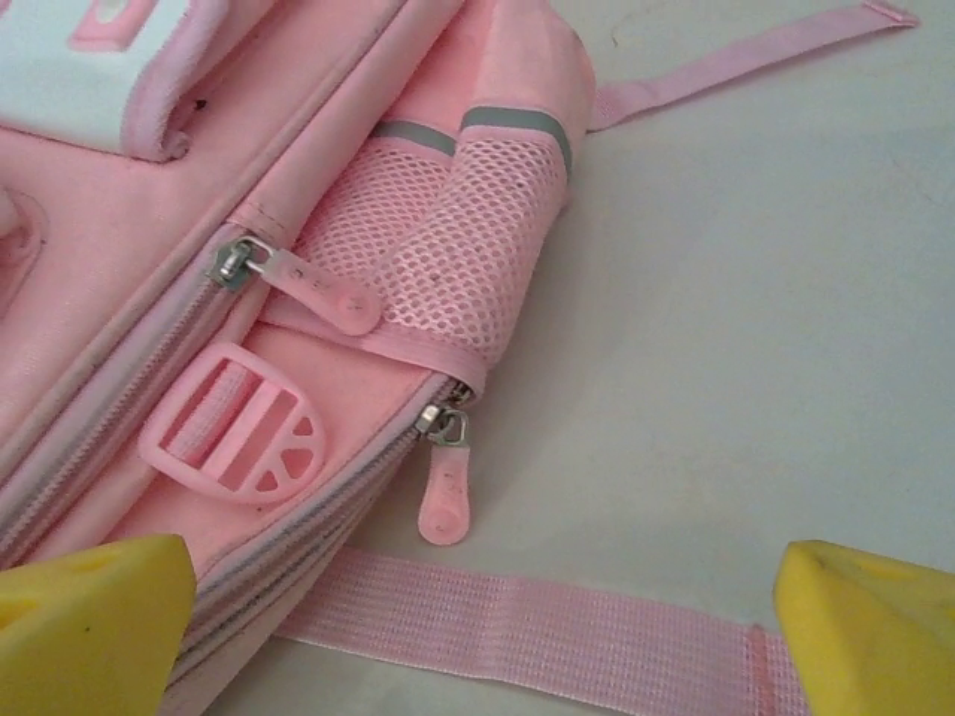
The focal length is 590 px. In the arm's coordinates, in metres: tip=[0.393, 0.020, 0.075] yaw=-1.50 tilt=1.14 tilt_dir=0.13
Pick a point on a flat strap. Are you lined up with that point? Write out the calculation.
Flat strap: at (567, 628)
Going straight down, the gripper lands at: (510, 651)
Error right in the image ≈ 0.014 m
Error up in the image ≈ 0.005 m
Image right, in the arm's axes = (cos(yaw), sin(yaw)) = (cos(-1.50), sin(-1.50)) = (0.071, -0.997)
Image up, in the arm's axes = (-sin(yaw), cos(yaw)) = (0.997, 0.071)
Move = error right × image right + error up × image up = 0.014 × (0.071, -0.997) + 0.005 × (0.997, 0.071) = (0.006, -0.014) m
New position = tip + move = (0.393, 0.020) + (0.006, -0.014) = (0.399, 0.006) m
Distance to move = √(0.006² + (-0.014)²) = 0.015 m
Lined up (within 0.02 m)? 0.015 < 0.02, so yes
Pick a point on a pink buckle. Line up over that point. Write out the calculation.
Pink buckle: at (232, 425)
Going straight down, the gripper lands at: (510, 651)
Error right in the image ≈ -0.059 m
Error up in the image ≈ 0.039 m
Image right, in the arm's axes = (cos(yaw), sin(yaw)) = (cos(-1.50), sin(-1.50)) = (0.071, -0.997)
Image up, in the arm's axes = (-sin(yaw), cos(yaw)) = (0.997, 0.071)
Move = error right × image right + error up × image up = -0.059 × (0.071, -0.997) + 0.039 × (0.997, 0.071) = (0.035, 0.062) m
New position = tip + move = (0.393, 0.020) + (0.035, 0.062) = (0.428, 0.082) m
Distance to move = √(0.035² + 0.062²) = 0.071 m
Lined up already (within 0.02 m)? 0.071 ≥ 0.02, so no
